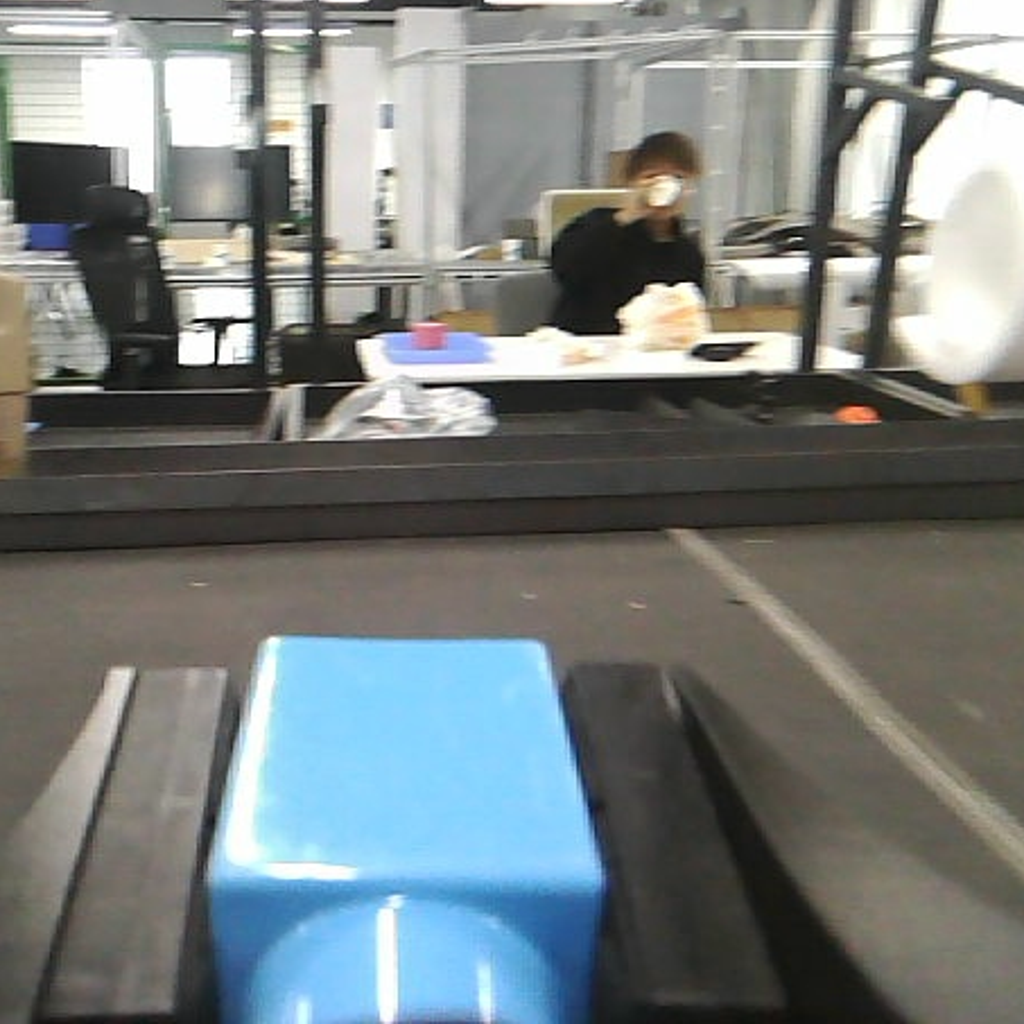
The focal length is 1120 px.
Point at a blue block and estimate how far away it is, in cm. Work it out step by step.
Location: (405, 871)
Edges: (215, 830), (591, 830)
Size in pixels = 591 − 215 = 376 px
Physical size ≈ 2.8 cm
Depth = focal length × physical size / size in pixels = 1120 × 2.8 / 376 = 8.3 cm
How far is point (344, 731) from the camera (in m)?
0.092
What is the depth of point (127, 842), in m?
0.085
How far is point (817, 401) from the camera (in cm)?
199.9
